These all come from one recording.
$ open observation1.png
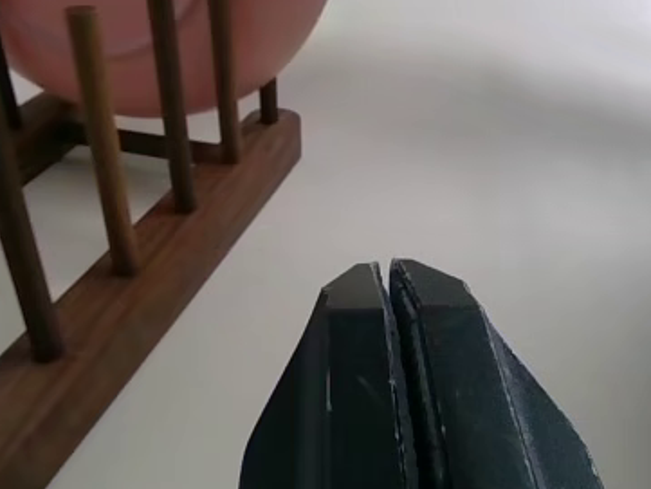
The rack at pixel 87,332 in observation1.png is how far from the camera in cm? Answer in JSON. {"value_cm": 19.0}
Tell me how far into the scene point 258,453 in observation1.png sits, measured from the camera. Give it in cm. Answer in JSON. {"value_cm": 6.8}
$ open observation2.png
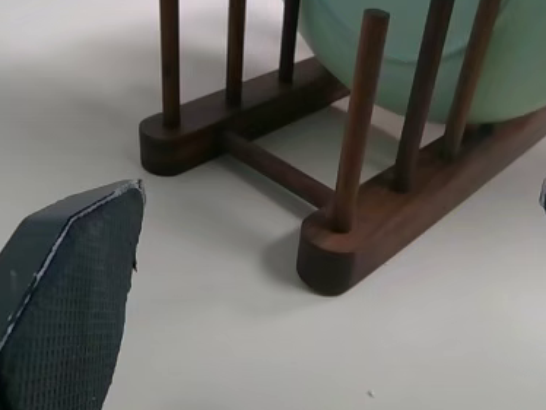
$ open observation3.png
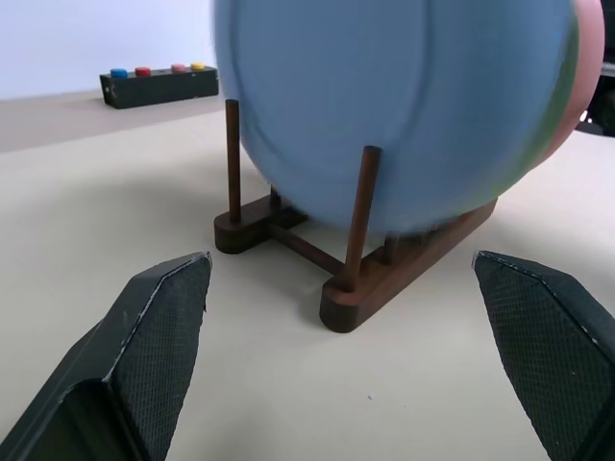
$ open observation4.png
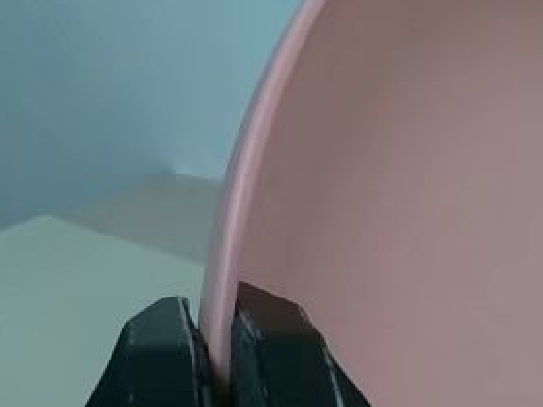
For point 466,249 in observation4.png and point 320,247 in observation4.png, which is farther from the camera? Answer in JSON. {"value": "point 466,249 in observation4.png"}
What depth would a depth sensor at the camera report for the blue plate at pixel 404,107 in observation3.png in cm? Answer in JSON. {"value_cm": 15.6}
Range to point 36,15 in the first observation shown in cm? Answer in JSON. {"value_cm": 27.2}
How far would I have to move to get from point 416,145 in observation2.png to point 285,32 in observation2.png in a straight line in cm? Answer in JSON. {"value_cm": 10.8}
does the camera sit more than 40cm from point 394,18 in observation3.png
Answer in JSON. {"value": false}
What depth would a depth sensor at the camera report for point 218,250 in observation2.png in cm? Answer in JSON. {"value_cm": 21.9}
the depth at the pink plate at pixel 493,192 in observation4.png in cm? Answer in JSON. {"value_cm": 14.6}
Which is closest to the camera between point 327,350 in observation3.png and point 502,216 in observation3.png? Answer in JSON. {"value": "point 327,350 in observation3.png"}
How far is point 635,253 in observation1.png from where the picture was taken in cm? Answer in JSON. {"value_cm": 25.4}
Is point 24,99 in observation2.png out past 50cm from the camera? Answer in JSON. {"value": false}
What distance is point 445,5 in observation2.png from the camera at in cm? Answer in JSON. {"value_cm": 18.6}
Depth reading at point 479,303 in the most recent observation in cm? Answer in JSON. {"value_cm": 14.1}
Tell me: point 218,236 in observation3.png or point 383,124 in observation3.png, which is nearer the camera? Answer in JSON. {"value": "point 383,124 in observation3.png"}
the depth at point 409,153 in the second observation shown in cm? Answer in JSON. {"value_cm": 21.9}
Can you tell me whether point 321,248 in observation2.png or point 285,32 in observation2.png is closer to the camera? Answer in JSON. {"value": "point 321,248 in observation2.png"}
